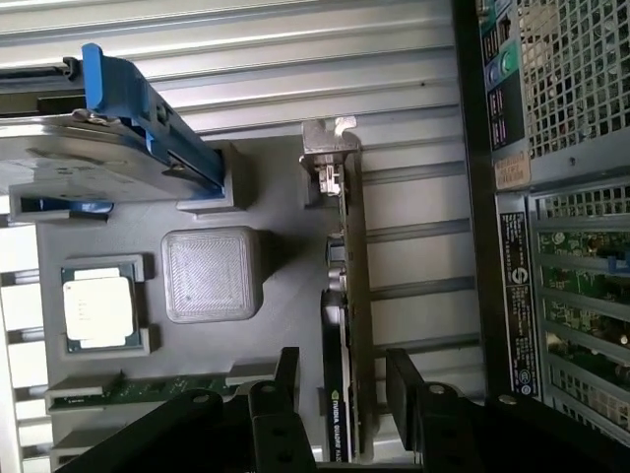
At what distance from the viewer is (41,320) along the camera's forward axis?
0.26 m

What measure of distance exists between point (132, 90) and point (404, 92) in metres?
0.20

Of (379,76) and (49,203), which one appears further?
(379,76)

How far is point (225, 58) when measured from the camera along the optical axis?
26.3 centimetres

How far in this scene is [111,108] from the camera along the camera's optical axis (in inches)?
3.94

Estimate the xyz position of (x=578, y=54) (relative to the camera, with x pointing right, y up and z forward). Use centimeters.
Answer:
(11.1, 7.9, 16.2)

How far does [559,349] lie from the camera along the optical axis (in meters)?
0.23

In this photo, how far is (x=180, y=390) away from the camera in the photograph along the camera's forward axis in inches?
9.48

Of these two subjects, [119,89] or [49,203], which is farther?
[49,203]

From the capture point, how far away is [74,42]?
0.26m

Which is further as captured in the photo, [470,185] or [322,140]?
[470,185]

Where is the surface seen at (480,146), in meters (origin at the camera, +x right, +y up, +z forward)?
(0.106, 0.060, 0.245)

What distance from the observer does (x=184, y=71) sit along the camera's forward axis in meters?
0.26

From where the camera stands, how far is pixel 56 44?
262mm

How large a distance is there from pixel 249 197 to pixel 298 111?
0.07 metres

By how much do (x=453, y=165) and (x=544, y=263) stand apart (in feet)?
0.28

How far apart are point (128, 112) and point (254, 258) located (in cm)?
5.4

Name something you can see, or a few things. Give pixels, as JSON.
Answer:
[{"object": "gpu", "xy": [353, 246]}]
